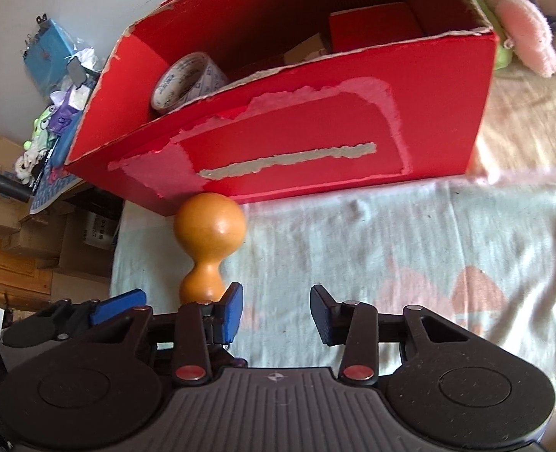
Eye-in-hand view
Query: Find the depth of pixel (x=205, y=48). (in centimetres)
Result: 27.4
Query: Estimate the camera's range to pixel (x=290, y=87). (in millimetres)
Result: 110
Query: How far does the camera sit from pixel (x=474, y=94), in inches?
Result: 3.9
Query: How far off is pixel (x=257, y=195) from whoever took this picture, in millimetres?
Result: 226
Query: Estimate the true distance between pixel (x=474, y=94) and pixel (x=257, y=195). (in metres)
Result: 0.170
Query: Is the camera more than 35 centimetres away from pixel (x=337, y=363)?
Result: No.
